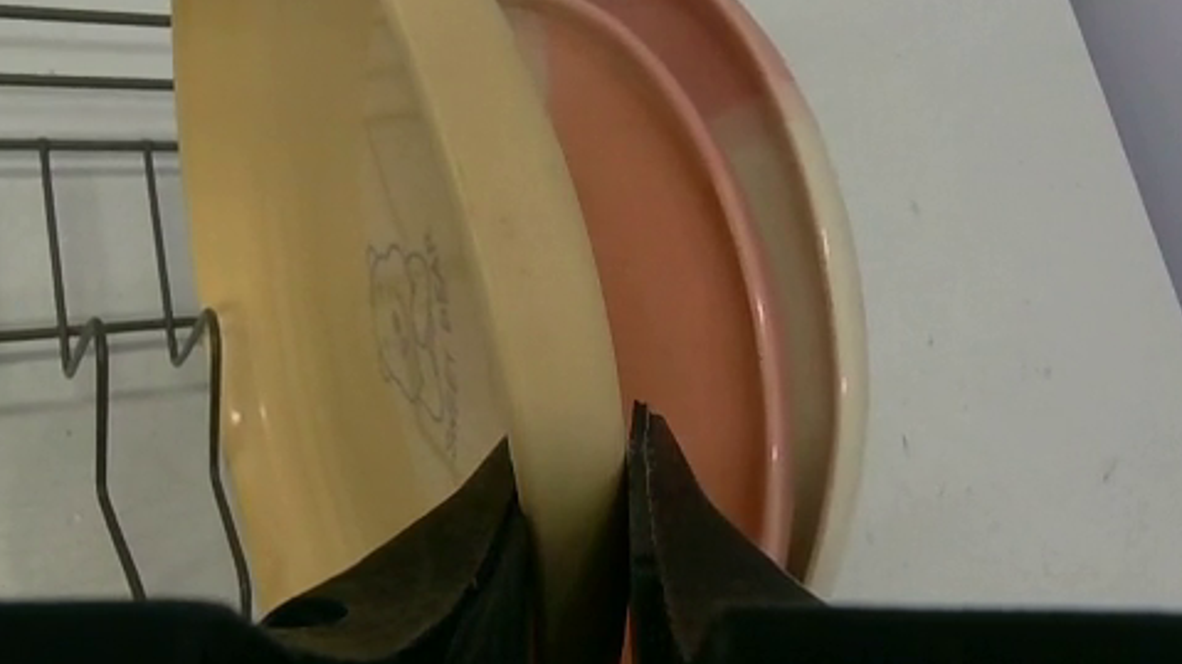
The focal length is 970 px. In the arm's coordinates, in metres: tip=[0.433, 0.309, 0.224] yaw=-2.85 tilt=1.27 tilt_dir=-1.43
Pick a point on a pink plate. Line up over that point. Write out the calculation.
Pink plate: at (697, 344)
Spot straight below the gripper: (337, 566)
Offset right in the image ≈ 0.029 m
Offset up in the image ≈ 0.025 m
Image right, in the arm's axes = (cos(yaw), sin(yaw)) = (cos(-2.85), sin(-2.85)) = (-0.958, -0.287)
Image up, in the arm's axes = (-sin(yaw), cos(yaw)) = (0.287, -0.958)
Move = offset right × image right + offset up × image up = 0.029 × (-0.958, -0.287) + 0.025 × (0.287, -0.958) = (-0.021, -0.032) m
Goal = tip + move = (0.433, 0.309) + (-0.021, -0.032) = (0.412, 0.277) m
Distance to move = √((-0.021)² + (-0.032)²) = 0.038 m
Already lined up (within 0.02 m)? 0.038 ≥ 0.02, so no
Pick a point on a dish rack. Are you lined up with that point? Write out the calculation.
Dish rack: at (95, 344)
Spot straight below the gripper: (337, 566)
Offset right in the image ≈ -0.084 m
Offset up in the image ≈ 0.063 m
Image right, in the arm's axes = (cos(yaw), sin(yaw)) = (cos(-2.85), sin(-2.85)) = (-0.958, -0.287)
Image up, in the arm's axes = (-sin(yaw), cos(yaw)) = (0.287, -0.958)
Move = offset right × image right + offset up × image up = -0.084 × (-0.958, -0.287) + 0.063 × (0.287, -0.958) = (0.099, -0.036) m
Goal = tip + move = (0.433, 0.309) + (0.099, -0.036) = (0.532, 0.273) m
Distance to move = √(0.099² + (-0.036)²) = 0.105 m
Lined up (within 0.02 m)? 0.105 ≥ 0.02, so no
